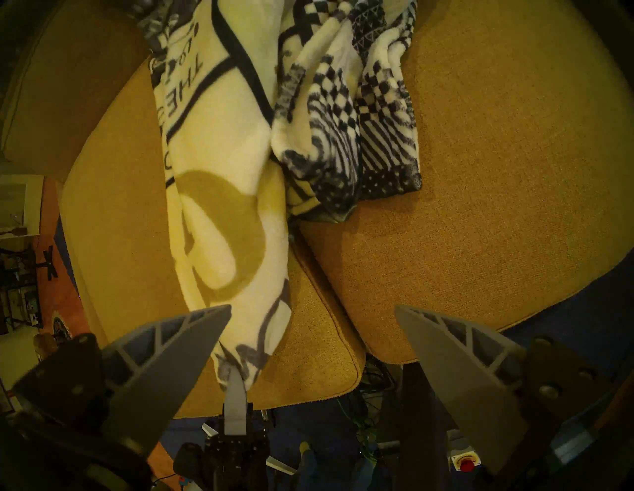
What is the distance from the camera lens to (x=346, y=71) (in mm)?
194

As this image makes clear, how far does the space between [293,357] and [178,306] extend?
0.202 m

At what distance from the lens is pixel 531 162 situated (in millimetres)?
201

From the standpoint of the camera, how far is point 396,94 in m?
0.195

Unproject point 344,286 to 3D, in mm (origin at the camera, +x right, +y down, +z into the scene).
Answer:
(41, 56, 308)

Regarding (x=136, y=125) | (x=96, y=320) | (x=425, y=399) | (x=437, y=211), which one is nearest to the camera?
(x=437, y=211)

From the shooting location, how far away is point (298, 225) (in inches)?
12.67

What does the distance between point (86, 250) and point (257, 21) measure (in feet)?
1.941

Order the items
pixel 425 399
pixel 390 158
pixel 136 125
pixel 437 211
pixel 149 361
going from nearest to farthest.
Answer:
pixel 149 361 < pixel 390 158 < pixel 437 211 < pixel 136 125 < pixel 425 399

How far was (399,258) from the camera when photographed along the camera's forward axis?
266mm

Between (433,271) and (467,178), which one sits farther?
(433,271)

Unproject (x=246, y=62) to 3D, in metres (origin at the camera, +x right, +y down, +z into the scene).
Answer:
(-0.051, -0.139, 0.169)

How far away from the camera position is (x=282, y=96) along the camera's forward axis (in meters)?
0.190

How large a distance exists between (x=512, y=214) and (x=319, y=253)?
219 millimetres

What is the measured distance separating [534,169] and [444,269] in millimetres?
137

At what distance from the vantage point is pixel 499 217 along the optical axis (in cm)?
22.2

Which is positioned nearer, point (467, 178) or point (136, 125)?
point (467, 178)

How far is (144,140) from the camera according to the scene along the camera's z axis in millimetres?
361

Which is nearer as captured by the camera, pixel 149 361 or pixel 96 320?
pixel 149 361

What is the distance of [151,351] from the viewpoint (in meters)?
0.073

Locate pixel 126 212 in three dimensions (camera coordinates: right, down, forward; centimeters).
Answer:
(-33.0, -5.4, 39.1)

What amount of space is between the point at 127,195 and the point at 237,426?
0.404m

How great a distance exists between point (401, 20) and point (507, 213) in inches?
8.61
